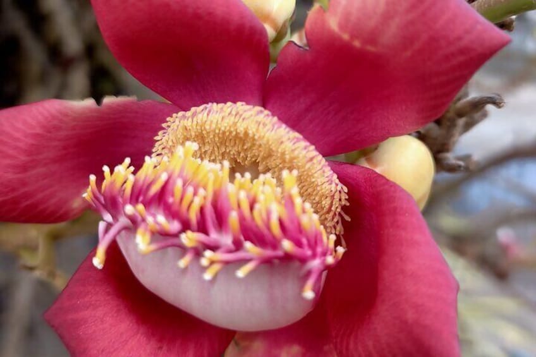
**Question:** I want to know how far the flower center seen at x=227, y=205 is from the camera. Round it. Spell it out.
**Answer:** Sixteen centimetres

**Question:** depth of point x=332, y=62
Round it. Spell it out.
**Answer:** Seventeen centimetres

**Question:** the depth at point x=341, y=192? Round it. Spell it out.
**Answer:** Eighteen centimetres

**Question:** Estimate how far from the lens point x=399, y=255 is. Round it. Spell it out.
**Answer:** Sixteen centimetres

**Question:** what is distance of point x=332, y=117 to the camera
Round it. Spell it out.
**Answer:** Seventeen centimetres

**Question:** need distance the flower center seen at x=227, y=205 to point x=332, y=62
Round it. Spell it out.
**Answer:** Three centimetres

